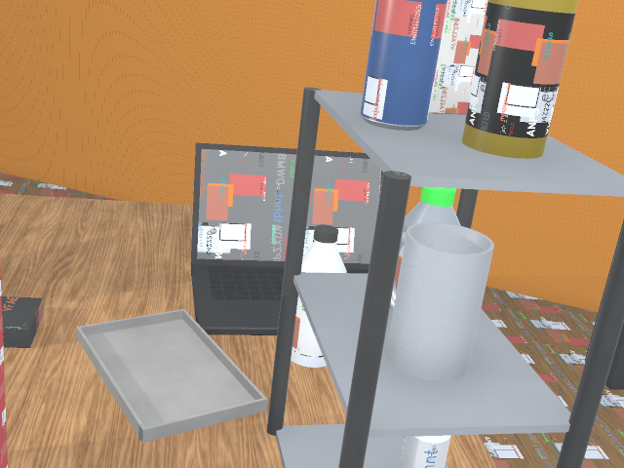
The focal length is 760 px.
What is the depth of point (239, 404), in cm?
85.2
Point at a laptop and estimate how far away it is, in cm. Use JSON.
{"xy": [257, 227], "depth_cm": 121.9}
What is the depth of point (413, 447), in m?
0.74
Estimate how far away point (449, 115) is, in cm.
66.0
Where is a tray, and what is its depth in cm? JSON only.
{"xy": [168, 373], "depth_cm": 91.7}
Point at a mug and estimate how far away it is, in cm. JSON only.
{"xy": [438, 299], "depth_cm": 57.9}
